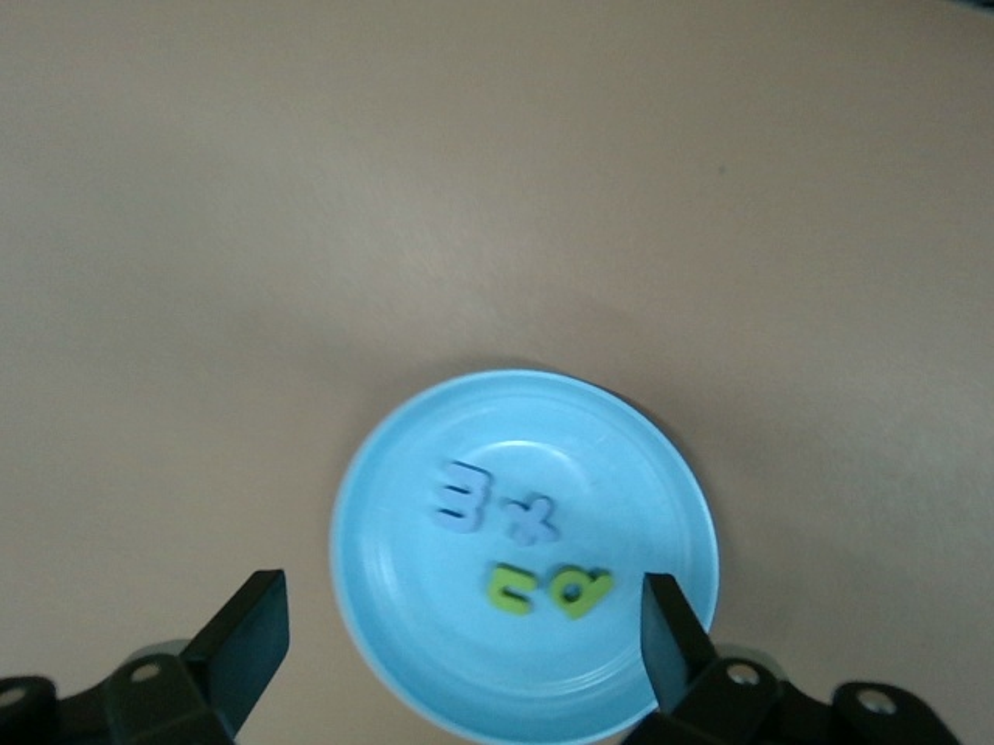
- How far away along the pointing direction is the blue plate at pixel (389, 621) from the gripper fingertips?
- 0.162 meters
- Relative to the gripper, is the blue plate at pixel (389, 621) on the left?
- yes
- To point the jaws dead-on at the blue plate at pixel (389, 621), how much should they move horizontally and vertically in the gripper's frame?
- 0.053 meters to the left, 0.087 meters down
